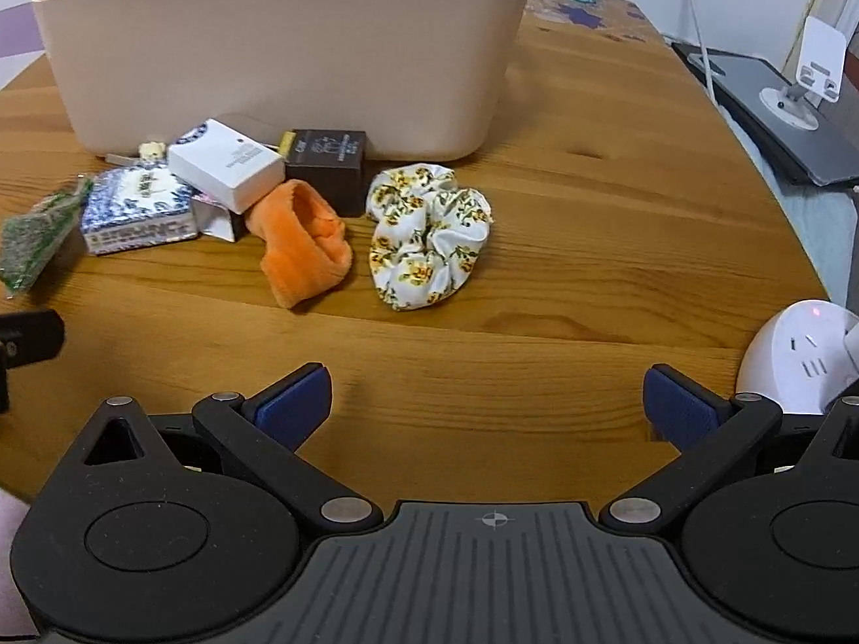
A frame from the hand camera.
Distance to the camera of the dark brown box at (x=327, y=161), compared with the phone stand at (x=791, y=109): closer.
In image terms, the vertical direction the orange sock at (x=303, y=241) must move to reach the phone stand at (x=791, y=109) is up.
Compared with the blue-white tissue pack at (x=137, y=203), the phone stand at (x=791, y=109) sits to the right in the photo.
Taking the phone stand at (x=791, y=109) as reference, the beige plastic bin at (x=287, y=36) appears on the left side in the photo.
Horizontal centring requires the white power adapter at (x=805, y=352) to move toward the left.
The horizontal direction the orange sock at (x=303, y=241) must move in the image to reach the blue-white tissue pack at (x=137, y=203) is left.
